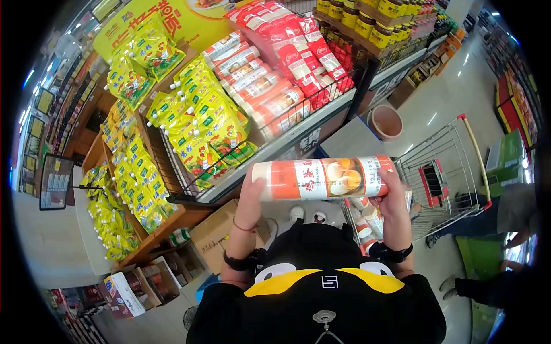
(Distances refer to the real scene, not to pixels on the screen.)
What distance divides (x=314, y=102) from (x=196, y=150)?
524mm

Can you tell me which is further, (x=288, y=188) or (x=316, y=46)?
(x=316, y=46)

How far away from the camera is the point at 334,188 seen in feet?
0.887

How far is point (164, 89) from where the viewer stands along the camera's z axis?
0.617 metres

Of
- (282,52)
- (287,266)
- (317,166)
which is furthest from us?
(282,52)

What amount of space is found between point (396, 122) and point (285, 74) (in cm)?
98.0

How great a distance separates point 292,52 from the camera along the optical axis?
2.075ft

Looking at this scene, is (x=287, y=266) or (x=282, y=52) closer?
(x=287, y=266)

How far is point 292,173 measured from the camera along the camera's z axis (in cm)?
27.6

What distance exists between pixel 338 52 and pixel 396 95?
1.185m

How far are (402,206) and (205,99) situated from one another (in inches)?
29.45

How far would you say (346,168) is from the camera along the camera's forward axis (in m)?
0.269

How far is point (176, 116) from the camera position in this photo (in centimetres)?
68.3

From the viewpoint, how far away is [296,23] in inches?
23.68

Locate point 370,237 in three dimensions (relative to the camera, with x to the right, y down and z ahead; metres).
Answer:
(0.440, 0.322, 0.740)

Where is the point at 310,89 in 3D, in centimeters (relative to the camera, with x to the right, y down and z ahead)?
(12.5, -34.1, 66.4)

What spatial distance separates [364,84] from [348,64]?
137 mm

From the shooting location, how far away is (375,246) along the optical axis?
32.5cm

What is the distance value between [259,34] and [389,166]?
2.524 ft

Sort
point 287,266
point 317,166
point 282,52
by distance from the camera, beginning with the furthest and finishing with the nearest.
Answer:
point 282,52, point 317,166, point 287,266

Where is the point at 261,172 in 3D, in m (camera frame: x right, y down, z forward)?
(-0.031, 0.001, 0.285)

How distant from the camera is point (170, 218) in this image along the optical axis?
68.6 cm
